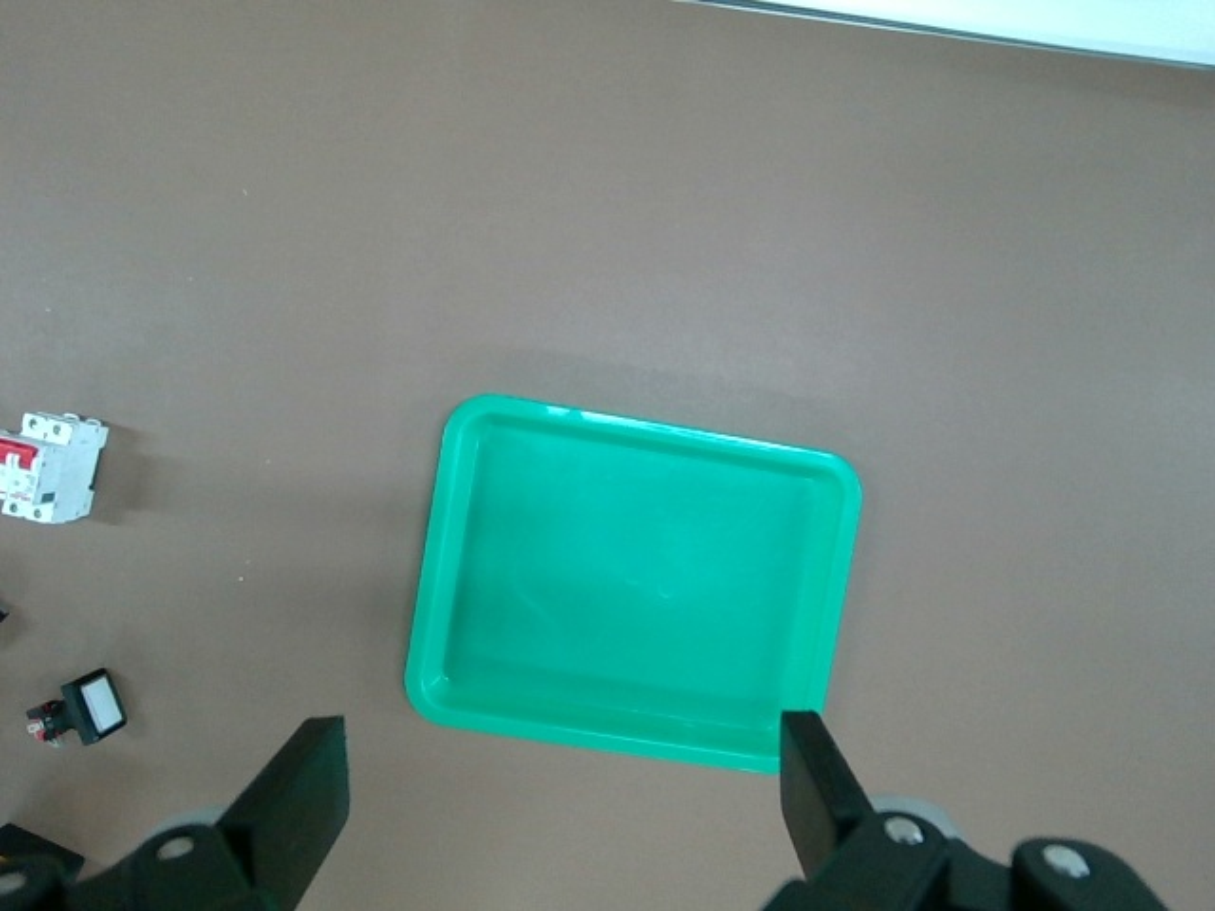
**To slide the breaker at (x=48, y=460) toward the centre of the photo, which side of it should you push on, right or left?
A: left
B: right**
A

**Should the camera swing left or right to bring the breaker toward the centre of the view?
A: left
B: right**
A

